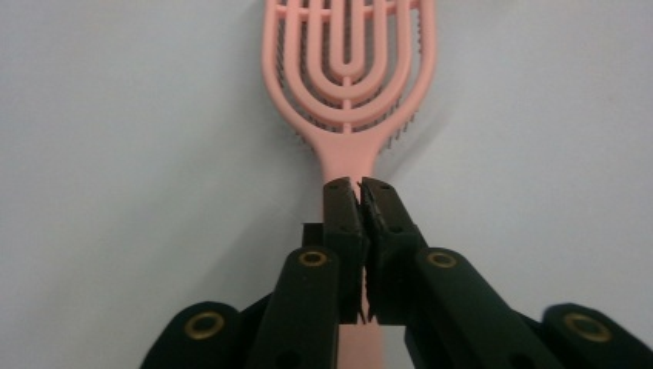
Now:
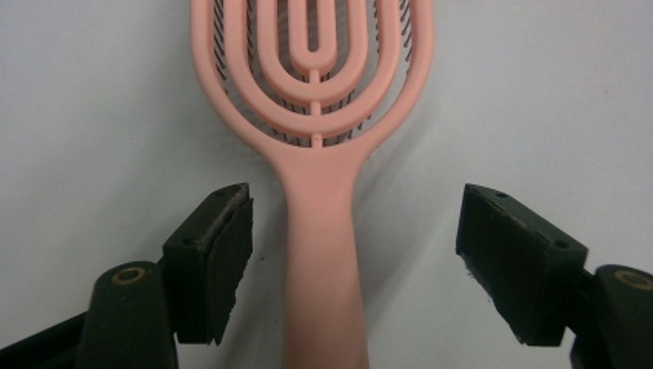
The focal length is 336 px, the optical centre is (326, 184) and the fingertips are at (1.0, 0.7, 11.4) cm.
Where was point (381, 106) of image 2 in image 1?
[396, 103]
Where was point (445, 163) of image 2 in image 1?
[456, 156]
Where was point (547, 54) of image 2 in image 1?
[554, 67]
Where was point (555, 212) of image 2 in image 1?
[557, 201]
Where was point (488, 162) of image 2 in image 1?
[495, 156]
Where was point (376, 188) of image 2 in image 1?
[397, 173]
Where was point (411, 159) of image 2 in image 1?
[427, 151]
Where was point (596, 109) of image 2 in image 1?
[600, 114]
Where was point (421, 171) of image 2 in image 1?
[435, 161]
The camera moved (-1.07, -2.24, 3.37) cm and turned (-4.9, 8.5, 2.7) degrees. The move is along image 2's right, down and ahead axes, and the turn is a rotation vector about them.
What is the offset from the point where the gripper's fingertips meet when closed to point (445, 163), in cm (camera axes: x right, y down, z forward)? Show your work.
Match in image 1: (456, 156)
Lens distortion: small
Corrected for the turn = (456, 156) rotated by (4.9, -8.5, -2.7) degrees = (400, 124)
Parallax in x = 400 - 445 = -45 px
Pixels from centre = 400 - 326 = 74 px
Depth = (focal length × move right - pixels from centre × move ahead) / parallax = (336 × (-1.07) - 74 × 3.37) / (-45) = (-359.52 - 249.38) / (-45) = -608.9 / (-45) = 13.5 cm
Right of the camera = (x - centre x) × depth / focal length = (445 - 326) × 13.5 / 336 = 4.8 cm
Down from the camera = (y - centre y) × depth / focal length = (163 - 184) × 13.5 / 336 = -0.8 cm
Offset = (right, down, depth) - fingertips = (4.8, -0.8, 13.5) - (1.0, 0.7, 11.4) = (3.8, -1.5, 2.1) cm
Between the fingers? no
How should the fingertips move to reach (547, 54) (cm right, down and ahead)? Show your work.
Match in image 1: (554, 67)
Lens distortion: small
Corrected for the turn = (554, 67) rotated by (4.9, -8.5, -2.7) degrees = (488, 36)
Parallax in x = 488 - 547 = -59 px
Pixels from centre = 488 - 326 = 162 px
Depth = (focal length × move right - pixels from centre × move ahead) / parallax = (336 × (-1.07) - 162 × 3.37) / (-59) = (-359.52 - 545.94) / (-59) = -905.46 / (-59) = 15.3 cm
Right of the camera ≈ 10.2 cm
Down from the camera ≈ -6.1 cm
Offset = (right, down, depth) - fingertips = (10.2, -6.1, 15.3) - (1.0, 0.7, 11.4) = (9.2, -6.8, 3.9) cm
Between the fingers? no
